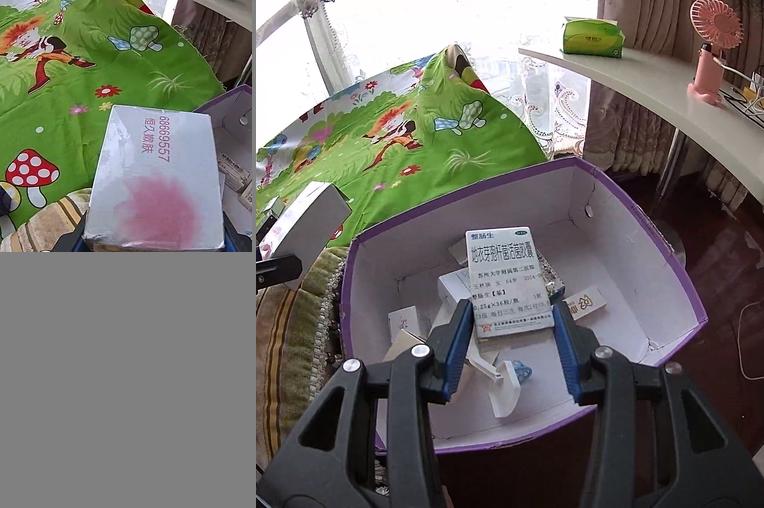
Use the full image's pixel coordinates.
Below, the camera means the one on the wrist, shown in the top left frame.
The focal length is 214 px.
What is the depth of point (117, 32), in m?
0.339
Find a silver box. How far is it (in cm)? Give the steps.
Position in the image: (158, 181)
Edges: (93, 180), (221, 193)
Apparent size = sqrt((221 - 93)^2 + (193 - 180)^2) = 129 px
Actual size: about 6.4 cm
Depth = focal length * actual size / apparent size = 214 * 6.4 / 129 = 10.6 cm
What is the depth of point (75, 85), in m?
0.281
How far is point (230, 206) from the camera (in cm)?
33.7
